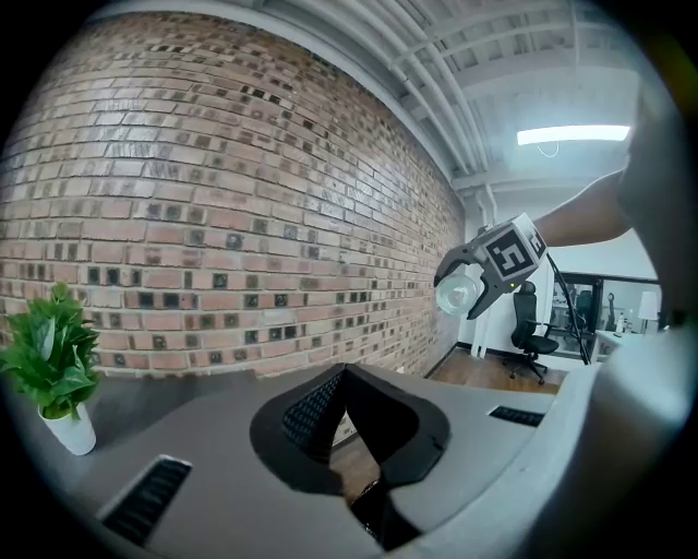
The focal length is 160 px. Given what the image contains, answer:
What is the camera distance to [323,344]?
2.177ft

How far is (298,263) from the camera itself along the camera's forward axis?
1.879 ft

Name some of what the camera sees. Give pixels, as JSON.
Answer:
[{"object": "office chair", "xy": [528, 328]}]

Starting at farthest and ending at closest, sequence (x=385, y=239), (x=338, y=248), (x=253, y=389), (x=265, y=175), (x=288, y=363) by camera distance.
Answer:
(x=385, y=239) → (x=338, y=248) → (x=288, y=363) → (x=265, y=175) → (x=253, y=389)

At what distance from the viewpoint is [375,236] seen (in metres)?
0.835

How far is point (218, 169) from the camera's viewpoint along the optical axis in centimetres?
36.7

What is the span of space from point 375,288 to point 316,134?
78.0cm

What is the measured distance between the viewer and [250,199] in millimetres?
445

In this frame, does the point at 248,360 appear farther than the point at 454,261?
Yes

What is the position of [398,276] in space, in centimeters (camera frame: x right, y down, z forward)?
(31.9, -1.2, 99.9)

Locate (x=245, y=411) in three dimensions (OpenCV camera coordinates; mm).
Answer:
(-241, 316, 292)

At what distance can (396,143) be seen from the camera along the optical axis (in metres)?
0.942

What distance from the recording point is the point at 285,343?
0.553m

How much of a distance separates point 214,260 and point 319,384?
0.498 meters

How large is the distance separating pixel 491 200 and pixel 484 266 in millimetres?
2469

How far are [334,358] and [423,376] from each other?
4.443 ft

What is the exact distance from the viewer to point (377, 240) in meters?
0.849

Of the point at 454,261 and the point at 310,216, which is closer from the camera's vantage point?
the point at 454,261
